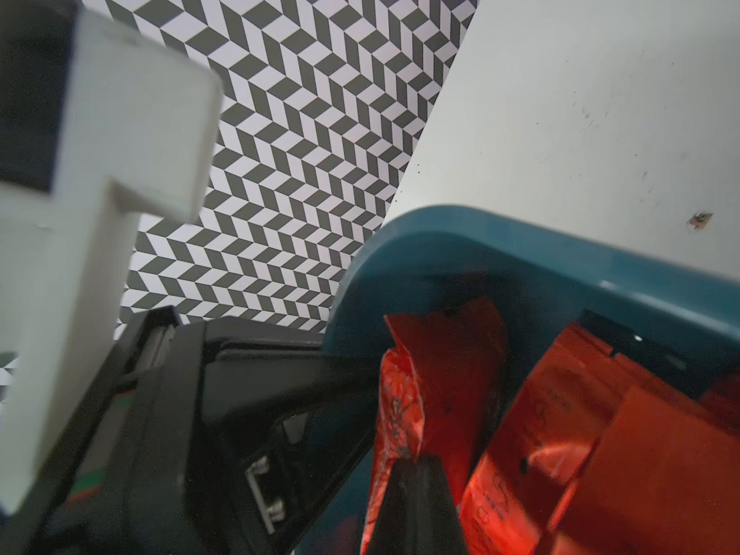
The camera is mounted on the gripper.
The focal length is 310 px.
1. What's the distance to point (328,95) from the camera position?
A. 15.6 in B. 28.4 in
A.
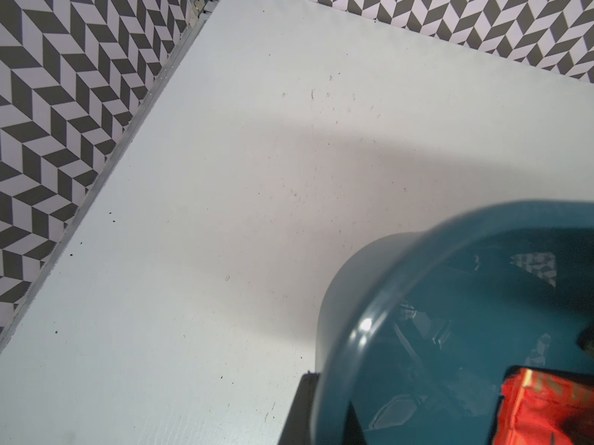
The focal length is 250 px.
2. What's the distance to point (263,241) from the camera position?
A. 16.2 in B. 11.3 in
B.
